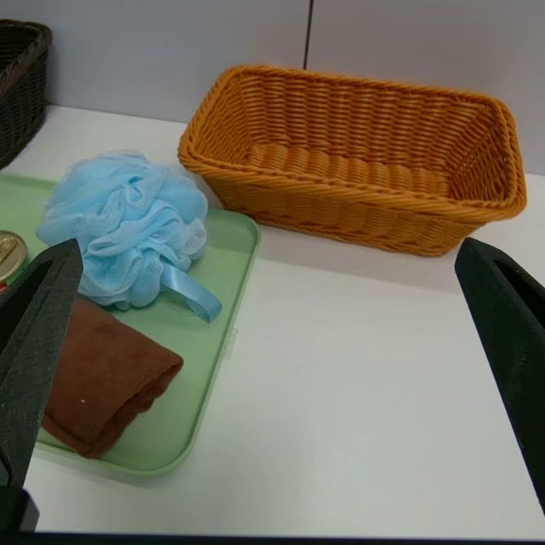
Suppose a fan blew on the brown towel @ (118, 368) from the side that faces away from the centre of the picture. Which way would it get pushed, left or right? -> right
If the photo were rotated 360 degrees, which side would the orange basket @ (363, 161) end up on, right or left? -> right
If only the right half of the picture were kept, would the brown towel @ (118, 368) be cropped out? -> yes
